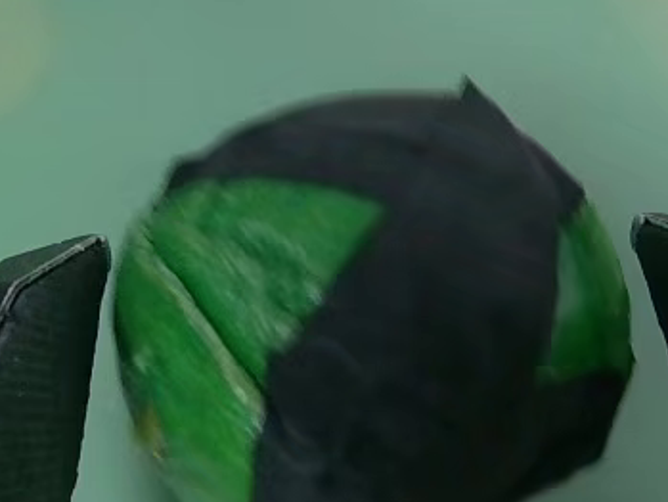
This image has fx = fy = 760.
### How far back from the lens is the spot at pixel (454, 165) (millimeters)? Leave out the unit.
82

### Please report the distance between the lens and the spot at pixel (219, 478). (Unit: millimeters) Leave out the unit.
78

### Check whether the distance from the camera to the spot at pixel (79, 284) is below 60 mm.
No.

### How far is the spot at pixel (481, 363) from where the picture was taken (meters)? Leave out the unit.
0.075

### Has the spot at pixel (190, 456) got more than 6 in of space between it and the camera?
No.

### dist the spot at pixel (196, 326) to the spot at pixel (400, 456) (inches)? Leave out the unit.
1.0

